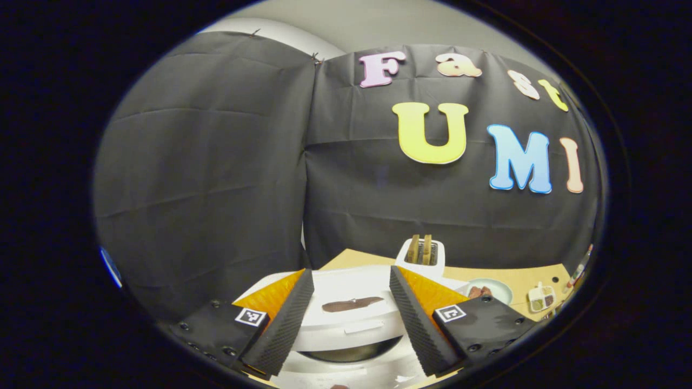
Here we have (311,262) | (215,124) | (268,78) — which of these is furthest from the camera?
(311,262)

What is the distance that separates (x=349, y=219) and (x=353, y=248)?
179mm

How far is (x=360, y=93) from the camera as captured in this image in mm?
767

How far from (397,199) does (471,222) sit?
13.79 inches

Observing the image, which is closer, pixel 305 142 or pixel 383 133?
pixel 383 133

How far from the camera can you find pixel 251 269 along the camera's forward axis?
695mm

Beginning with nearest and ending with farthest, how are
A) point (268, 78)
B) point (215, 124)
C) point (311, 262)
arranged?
point (215, 124) → point (268, 78) → point (311, 262)

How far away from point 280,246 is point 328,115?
84.6cm

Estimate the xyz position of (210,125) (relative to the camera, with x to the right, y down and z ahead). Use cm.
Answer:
(-57.3, -34.3, 48.6)

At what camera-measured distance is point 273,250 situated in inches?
31.32

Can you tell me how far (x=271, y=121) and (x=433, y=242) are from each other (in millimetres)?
917

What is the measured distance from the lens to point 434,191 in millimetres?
642

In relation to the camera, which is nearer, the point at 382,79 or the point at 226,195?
the point at 226,195

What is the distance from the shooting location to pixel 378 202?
2.509ft

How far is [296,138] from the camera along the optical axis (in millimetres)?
862

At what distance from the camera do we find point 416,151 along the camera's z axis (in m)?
0.660

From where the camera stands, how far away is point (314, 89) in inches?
35.15

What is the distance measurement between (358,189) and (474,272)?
68.0cm

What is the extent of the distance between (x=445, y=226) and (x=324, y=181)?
0.635 m

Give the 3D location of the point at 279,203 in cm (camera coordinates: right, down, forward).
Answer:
(-34.3, 3.6, 81.7)

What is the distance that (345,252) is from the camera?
0.785 metres

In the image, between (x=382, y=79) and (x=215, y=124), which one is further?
(x=382, y=79)

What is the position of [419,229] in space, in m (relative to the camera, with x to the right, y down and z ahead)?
(0.311, 0.155, 0.690)
